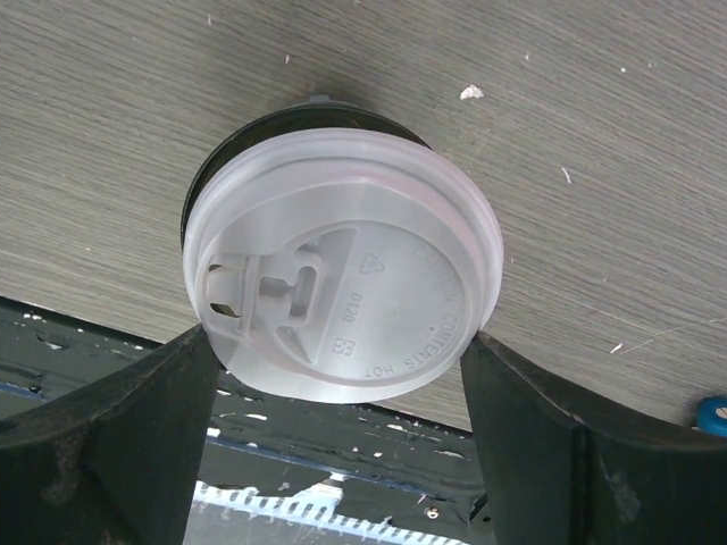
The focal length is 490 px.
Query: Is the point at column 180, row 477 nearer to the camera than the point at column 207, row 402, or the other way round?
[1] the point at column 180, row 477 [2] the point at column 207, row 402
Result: 1
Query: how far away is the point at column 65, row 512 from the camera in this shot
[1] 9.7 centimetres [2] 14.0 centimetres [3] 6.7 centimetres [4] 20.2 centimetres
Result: 3
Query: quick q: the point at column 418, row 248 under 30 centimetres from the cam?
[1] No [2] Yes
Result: 2
